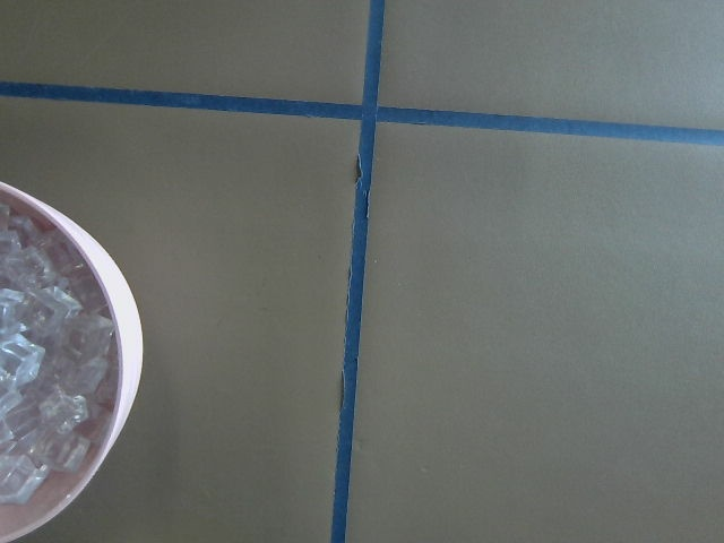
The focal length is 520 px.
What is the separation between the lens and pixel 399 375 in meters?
0.367

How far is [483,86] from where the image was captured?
35.8 cm

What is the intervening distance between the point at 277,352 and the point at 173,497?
12.7 centimetres

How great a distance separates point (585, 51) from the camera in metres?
0.357

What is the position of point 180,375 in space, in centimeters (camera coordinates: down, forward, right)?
(7.4, 36.6, -12.8)

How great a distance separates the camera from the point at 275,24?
1.169ft

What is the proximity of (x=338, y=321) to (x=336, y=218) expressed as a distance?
72mm

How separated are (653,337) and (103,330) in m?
0.360

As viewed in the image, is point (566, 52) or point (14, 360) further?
point (566, 52)

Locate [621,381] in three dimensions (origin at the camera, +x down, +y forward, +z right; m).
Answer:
(0.079, 0.367, 0.181)

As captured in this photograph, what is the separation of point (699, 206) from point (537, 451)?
205mm

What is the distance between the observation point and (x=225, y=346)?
36.6 cm

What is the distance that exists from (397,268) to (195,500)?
0.714 feet

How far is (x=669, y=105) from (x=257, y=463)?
0.379m

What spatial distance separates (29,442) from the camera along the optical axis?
1.012 ft

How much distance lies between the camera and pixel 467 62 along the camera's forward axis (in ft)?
1.171

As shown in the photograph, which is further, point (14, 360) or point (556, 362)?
point (556, 362)

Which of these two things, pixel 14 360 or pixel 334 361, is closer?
pixel 14 360

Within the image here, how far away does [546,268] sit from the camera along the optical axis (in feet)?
1.192

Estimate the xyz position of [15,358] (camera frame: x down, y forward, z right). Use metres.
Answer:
(0.051, 0.304, -0.203)

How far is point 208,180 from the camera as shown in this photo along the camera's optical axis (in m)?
0.361
